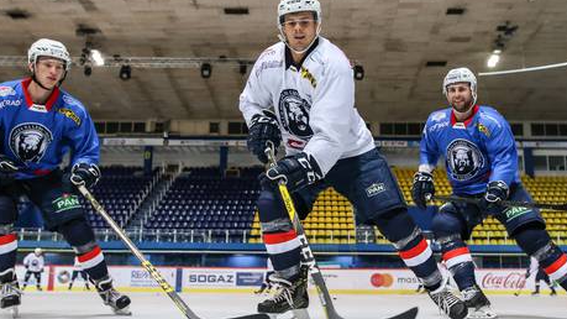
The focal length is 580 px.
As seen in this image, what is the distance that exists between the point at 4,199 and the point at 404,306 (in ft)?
16.2

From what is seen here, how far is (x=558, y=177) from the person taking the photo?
79.4ft

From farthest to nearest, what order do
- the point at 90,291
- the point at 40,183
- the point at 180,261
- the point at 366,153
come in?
1. the point at 180,261
2. the point at 90,291
3. the point at 40,183
4. the point at 366,153

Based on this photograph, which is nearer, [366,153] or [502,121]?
[366,153]

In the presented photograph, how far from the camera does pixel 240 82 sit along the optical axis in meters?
20.6

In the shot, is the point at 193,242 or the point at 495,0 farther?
the point at 193,242

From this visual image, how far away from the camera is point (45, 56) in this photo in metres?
4.22

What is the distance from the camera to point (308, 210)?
3.77 metres

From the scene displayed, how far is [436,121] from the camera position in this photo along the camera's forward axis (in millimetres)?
4817

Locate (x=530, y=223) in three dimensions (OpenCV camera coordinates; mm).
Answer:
(1879, 484, 4333)

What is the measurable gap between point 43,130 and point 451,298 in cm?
303

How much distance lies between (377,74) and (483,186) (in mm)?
15284

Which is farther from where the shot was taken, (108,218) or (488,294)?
(488,294)

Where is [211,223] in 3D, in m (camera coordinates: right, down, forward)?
(-2.51, 2.23, 20.52)

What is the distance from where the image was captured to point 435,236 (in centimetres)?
450

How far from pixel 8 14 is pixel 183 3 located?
4.85 meters

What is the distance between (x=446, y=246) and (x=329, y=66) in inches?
79.9

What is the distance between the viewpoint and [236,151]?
26.3 metres

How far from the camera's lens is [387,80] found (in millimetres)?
20097

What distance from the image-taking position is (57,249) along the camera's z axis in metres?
17.6

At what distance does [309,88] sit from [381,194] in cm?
74

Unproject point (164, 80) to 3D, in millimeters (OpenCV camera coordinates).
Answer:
(-4223, -2804, 20786)

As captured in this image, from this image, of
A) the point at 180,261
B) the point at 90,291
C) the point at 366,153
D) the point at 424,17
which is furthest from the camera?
the point at 180,261
